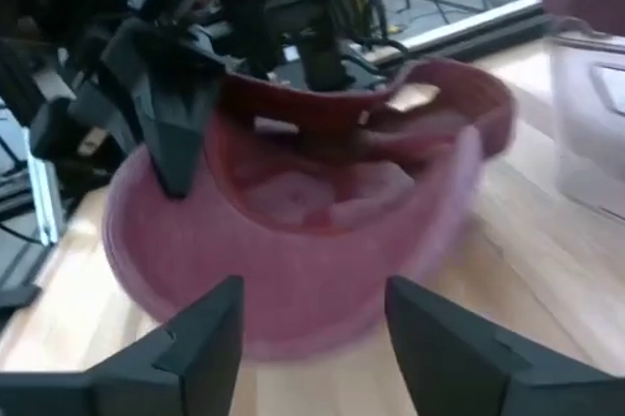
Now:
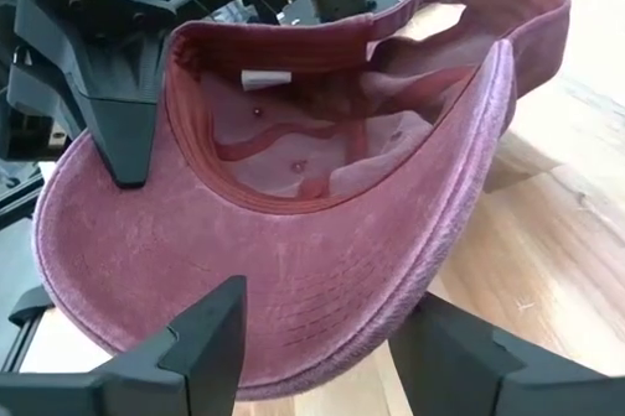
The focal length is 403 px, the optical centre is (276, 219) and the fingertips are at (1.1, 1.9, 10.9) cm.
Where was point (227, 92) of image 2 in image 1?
[238, 131]
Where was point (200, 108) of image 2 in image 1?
[225, 141]
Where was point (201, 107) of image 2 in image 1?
[226, 140]
